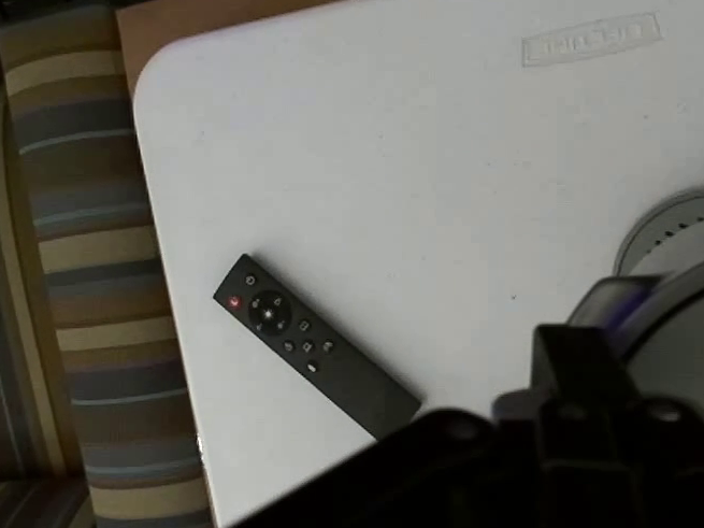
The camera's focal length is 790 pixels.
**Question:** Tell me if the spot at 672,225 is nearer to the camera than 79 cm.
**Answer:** Yes.

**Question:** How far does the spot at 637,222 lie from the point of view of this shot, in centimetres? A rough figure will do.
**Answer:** 44 cm.

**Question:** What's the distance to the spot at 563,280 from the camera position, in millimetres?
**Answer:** 461 mm.

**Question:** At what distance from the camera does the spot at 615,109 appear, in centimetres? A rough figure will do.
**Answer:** 44 cm.

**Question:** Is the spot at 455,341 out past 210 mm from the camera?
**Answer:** Yes.

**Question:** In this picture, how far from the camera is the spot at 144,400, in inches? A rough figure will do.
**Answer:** 25 in.

